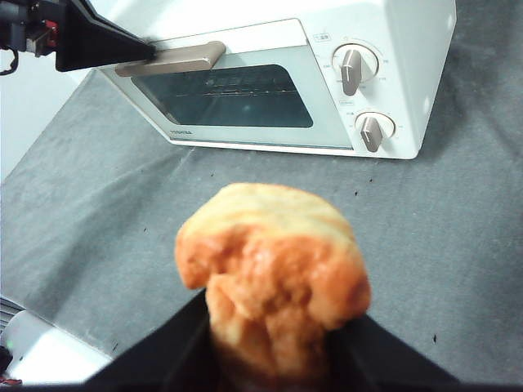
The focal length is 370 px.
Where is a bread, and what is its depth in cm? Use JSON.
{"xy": [273, 274], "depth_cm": 7.7}
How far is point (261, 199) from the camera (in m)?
0.096
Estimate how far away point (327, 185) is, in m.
0.428
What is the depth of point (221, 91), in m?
0.406
